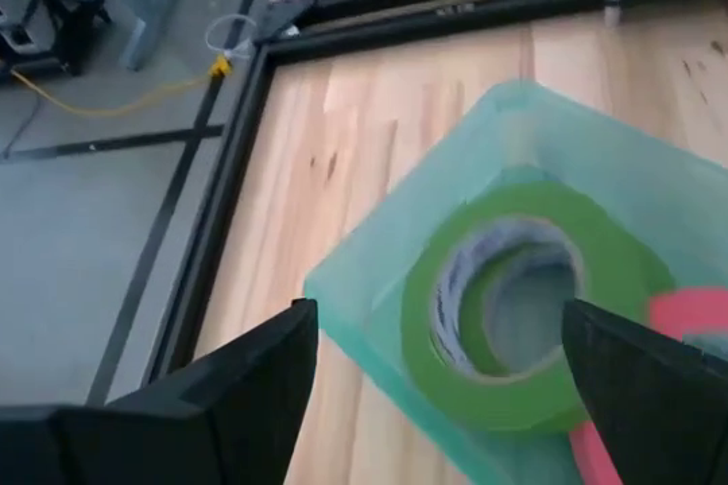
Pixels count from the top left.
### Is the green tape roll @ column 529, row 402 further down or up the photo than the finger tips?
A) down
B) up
A)

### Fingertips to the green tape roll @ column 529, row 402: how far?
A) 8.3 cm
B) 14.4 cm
A)

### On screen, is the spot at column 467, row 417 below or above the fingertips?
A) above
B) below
B)

